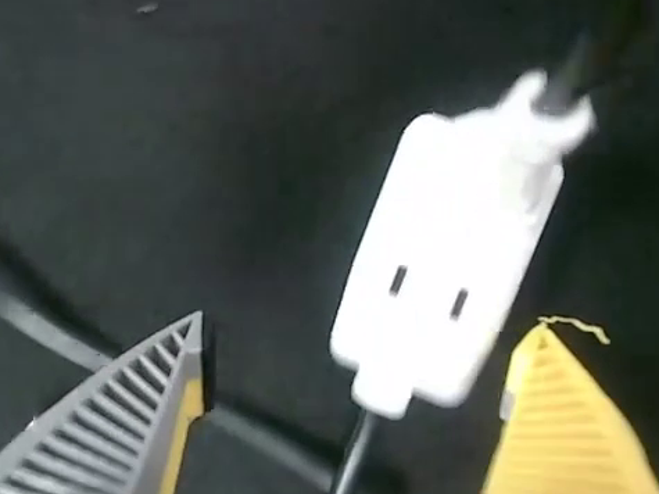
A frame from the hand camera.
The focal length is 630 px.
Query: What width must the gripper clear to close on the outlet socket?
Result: 0.029 m
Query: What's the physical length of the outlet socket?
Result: 0.076 m
